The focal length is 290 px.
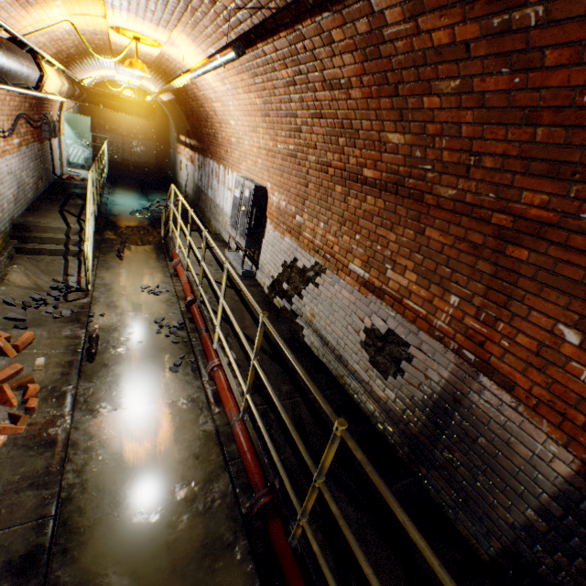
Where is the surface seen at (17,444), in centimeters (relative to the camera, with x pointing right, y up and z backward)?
(-299, -165, -318)

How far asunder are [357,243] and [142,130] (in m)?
20.5

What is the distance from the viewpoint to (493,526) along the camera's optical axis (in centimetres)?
233

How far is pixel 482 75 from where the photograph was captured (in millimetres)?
1693

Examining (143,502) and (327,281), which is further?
(327,281)

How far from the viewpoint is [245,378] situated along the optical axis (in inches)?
144

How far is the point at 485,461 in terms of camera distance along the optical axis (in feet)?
7.78

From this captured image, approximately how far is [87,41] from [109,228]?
5321 millimetres

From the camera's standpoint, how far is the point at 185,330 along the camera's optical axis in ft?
19.3

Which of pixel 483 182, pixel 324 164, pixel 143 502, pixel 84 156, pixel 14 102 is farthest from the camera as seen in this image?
pixel 84 156

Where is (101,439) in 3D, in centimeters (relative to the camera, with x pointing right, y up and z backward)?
(-235, -179, -359)

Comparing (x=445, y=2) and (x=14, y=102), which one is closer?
(x=445, y=2)

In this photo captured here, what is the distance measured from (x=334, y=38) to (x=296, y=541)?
3.99 m

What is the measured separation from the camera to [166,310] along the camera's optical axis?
6359mm

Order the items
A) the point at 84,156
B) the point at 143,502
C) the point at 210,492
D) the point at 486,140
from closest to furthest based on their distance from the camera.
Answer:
the point at 486,140, the point at 143,502, the point at 210,492, the point at 84,156

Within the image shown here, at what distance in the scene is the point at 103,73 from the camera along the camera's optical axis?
36.4ft

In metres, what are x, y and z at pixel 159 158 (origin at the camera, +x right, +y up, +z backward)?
(-8.87, 8.93, -19.50)

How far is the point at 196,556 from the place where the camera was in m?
2.80

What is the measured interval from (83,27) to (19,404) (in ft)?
20.4

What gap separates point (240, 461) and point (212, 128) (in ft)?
27.0

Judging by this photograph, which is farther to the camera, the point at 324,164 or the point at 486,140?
the point at 324,164

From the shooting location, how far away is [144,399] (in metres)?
4.23

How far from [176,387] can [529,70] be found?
503 centimetres
